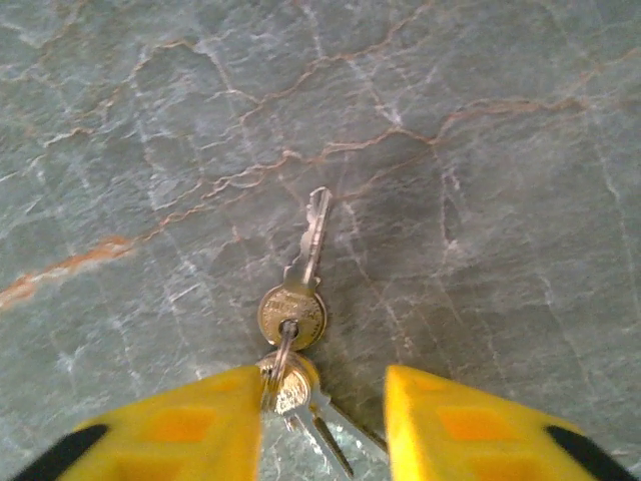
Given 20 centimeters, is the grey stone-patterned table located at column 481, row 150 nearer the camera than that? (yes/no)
yes

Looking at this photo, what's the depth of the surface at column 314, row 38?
8.8 centimeters

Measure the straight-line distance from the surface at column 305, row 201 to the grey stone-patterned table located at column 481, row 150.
4.1 centimeters

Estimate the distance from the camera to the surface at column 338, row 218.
9.2 centimeters

